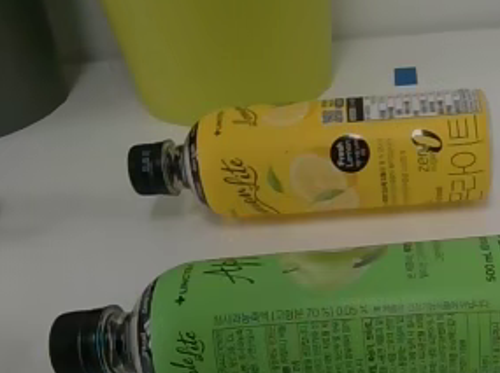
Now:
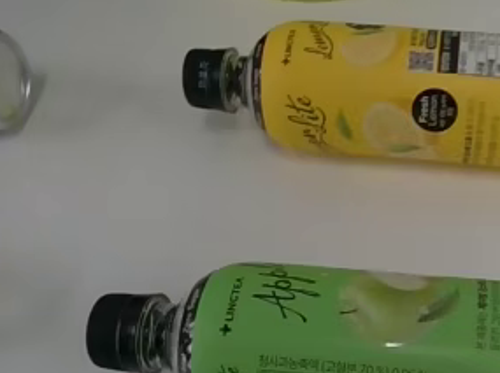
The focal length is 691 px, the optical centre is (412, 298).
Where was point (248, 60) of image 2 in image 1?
[184, 146]
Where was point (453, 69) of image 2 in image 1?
[360, 118]
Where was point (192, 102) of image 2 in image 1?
[138, 190]
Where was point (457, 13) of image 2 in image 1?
hidden
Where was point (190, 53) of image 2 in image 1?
[132, 149]
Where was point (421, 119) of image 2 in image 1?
[340, 163]
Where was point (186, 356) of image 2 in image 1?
[146, 340]
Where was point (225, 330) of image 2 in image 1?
[180, 300]
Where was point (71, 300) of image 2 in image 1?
[31, 358]
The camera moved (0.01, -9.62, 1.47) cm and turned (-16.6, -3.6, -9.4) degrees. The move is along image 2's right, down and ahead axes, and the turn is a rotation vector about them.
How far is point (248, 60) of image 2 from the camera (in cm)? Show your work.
Same point in image 1: (184, 146)
Lens distortion: small
Without the rotation = (184, 146) rotated by (16.6, 3.6, 9.4) degrees = (255, -116)
Parallax in y = -116 − 60 = -176 px
Pixels from centre = -116 − 298 = -414 px
Depth = (focal length × move down − pixels from centre × move ahead) / parallax = (691 × (-9.62) − (-414) × 1.47) / (-176) = (-6647.42 − (-608.58)) / (-176) = -6038.84 / (-176) = 34.3 cm
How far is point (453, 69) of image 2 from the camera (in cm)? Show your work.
Same point in image 1: (360, 118)
Lens distortion: small
Without the rotation = (360, 118) rotated by (16.6, 3.6, 9.4) degrees = (452, -123)
Parallax in y = -123 − 69 = -192 px
Pixels from centre = -123 − 298 = -421 px
Depth = (focal length × move down − pixels from centre × move ahead) / parallax = (691 × (-9.62) − (-421) × 1.47) / (-192) = (-6647.42 − (-618.87)) / (-192) = -6028.55 / (-192) = 31.4 cm
